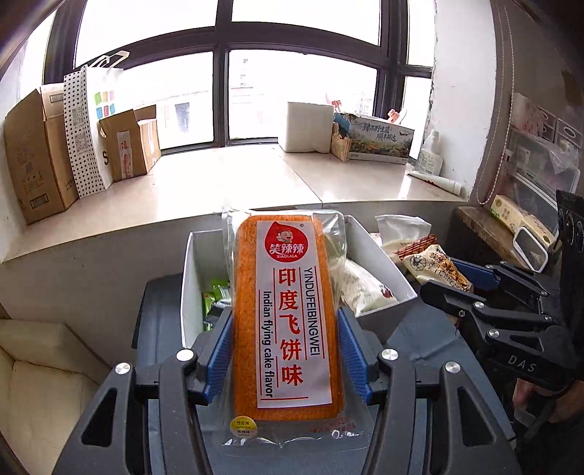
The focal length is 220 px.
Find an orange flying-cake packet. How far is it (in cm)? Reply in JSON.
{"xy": [284, 306], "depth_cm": 11.5}
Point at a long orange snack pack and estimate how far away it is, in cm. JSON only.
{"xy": [246, 239], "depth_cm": 13.3}
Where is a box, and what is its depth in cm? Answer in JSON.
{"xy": [130, 132], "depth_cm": 45.3}
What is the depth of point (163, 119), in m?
0.661
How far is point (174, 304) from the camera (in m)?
0.371
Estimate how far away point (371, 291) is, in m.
0.284
